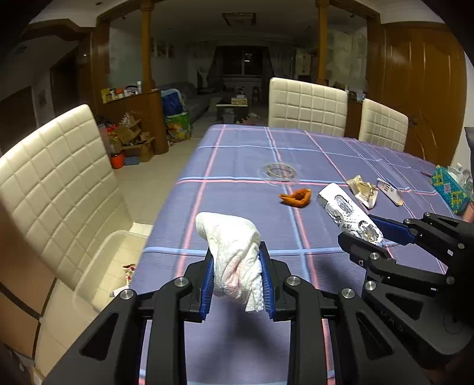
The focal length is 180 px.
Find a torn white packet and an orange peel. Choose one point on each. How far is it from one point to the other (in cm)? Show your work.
Torn white packet: pixel (388, 189), depth ≈ 31.2 cm
Orange peel: pixel (296, 197), depth ≈ 30.0 cm
Difference in the image plane ≈ 24.9 cm
Depth difference = 31.2 − 30.0 = 1.2 cm
Distance = √(difference in the image plane² + depth difference²) = √(24.9² + 1.2²) = 24.9 cm
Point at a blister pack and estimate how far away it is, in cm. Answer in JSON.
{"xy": [347, 213], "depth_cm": 13.9}
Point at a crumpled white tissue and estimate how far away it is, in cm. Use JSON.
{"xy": [234, 252], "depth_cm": 9.5}
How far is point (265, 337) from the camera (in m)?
0.139
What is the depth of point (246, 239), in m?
0.100
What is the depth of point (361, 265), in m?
0.103
